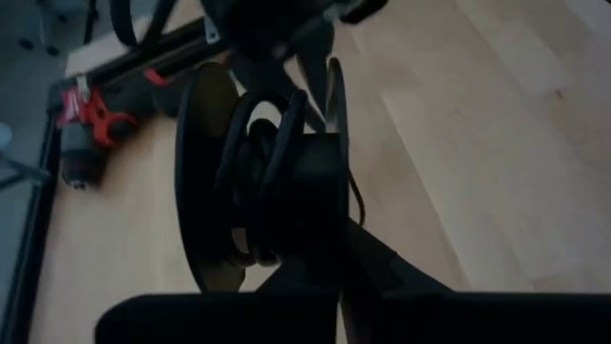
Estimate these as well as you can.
Work out how far the surface at (499,171) is from the surface at (28,293). Tell me briefly.
=> Just about 54.7 cm.
Work out how far the surface at (149,186) is from the surface at (588,154). Tell me briefly.
=> Just about 47.2 cm.
Work out how far the surface at (305,152) is from the surface at (460,162). Tell me briefly.
=> Just about 24.2 cm.
How far away from the viewer does the surface at (305,152) sit? Tell me briefly.
=> Roughly 10.4 cm.
Hey, which is nearer the camera, the surface at (28,293) or the surface at (491,274)? Tell me briefly.
=> the surface at (491,274)
